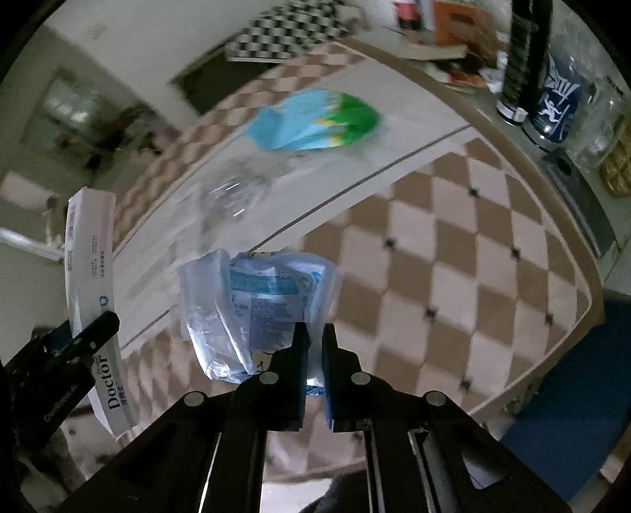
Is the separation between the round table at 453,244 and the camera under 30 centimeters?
Yes
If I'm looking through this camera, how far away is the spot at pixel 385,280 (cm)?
23.6 centimeters
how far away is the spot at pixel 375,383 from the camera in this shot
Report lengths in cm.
7.7 centimeters
